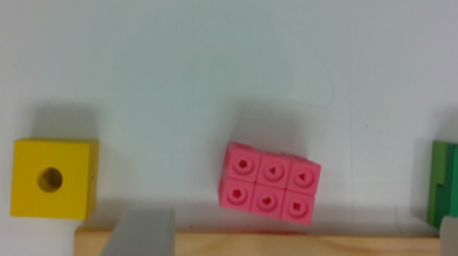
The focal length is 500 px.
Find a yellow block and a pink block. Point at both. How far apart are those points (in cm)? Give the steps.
Yellow block: at (54, 174), depth ~ 34.9 cm
Pink block: at (298, 204), depth ~ 32.5 cm
Offset across the image ~ 16.6 cm
Depth offset = 34.9 - 32.5 = 2.4 cm
Total distance = sqrt(offset across the image**2 + depth offset**2) = sqrt(16.6**2 + 2.4**2) = 16.8 cm
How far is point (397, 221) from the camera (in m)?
0.356
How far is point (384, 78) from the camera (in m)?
0.357
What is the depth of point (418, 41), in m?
0.357
